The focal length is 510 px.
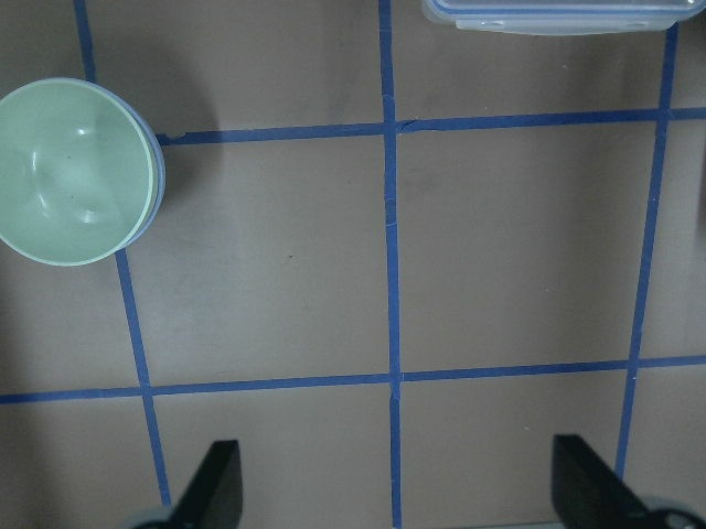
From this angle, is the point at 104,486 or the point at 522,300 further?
the point at 104,486

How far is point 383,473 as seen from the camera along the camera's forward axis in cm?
54.0

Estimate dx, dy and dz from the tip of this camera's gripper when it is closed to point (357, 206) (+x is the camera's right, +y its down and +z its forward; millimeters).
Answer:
(-9, -109, 296)

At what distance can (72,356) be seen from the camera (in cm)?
49.4

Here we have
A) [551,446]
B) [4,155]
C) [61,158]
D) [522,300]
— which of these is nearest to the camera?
[4,155]

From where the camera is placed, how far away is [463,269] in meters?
0.47

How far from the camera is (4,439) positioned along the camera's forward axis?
519mm

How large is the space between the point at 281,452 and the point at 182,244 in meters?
0.24

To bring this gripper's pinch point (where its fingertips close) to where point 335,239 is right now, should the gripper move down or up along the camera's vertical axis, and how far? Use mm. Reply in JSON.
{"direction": "up", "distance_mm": 80}

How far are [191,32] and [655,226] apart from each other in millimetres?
437

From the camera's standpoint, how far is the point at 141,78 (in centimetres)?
42.4

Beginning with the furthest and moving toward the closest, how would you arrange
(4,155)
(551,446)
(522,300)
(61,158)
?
(551,446) > (522,300) > (61,158) > (4,155)

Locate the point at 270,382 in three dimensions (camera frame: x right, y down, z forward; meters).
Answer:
(-0.083, 0.117, 0.506)

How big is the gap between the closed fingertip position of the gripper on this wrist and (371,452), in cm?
39.6

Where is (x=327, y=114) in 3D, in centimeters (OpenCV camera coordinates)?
(-2.4, -12.7, 43.3)

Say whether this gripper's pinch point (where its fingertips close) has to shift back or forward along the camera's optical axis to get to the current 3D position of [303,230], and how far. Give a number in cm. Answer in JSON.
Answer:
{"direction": "forward", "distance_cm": 30.2}

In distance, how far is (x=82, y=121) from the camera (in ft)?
1.36

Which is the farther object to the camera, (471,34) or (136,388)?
(136,388)

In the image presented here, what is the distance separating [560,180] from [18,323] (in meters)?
0.52

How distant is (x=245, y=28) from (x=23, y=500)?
53.1 cm

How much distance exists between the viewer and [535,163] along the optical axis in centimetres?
44.7

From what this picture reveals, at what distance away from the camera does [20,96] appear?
0.37 m

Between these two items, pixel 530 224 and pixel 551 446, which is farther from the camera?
pixel 551 446

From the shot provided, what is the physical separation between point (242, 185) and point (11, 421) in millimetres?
342

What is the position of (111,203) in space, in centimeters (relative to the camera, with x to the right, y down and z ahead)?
(-20.5, -5.2, 43.3)

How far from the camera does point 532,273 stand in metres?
0.48

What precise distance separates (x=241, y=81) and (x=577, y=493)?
0.39 meters
